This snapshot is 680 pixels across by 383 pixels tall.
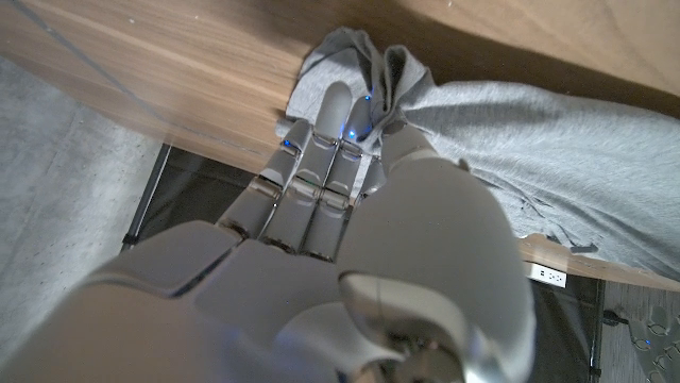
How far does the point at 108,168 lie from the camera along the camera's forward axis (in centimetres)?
64.0

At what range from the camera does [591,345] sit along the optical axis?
84.9 cm

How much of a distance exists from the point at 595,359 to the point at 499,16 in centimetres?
126.2

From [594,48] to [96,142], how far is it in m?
0.86

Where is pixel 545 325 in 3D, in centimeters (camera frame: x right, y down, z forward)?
(74.4, 41.8, 83.5)

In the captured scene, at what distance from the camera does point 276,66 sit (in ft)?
0.67

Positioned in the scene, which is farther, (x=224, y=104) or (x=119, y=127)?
(x=119, y=127)

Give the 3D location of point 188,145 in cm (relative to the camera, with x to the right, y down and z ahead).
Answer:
(-38.3, -12.5, 61.2)

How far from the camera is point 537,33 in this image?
0.12 metres

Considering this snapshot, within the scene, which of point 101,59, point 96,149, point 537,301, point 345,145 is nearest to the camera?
point 345,145

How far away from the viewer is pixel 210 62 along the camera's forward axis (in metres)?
0.23

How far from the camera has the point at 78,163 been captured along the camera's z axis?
559 millimetres

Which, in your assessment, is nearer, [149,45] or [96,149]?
[149,45]

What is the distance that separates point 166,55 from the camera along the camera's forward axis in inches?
9.40

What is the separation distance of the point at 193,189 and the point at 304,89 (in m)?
0.64

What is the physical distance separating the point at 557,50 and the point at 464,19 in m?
0.05

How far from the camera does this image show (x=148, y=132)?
0.62 metres

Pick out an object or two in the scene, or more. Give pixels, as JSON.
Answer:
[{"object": "shorts", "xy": [510, 138]}]
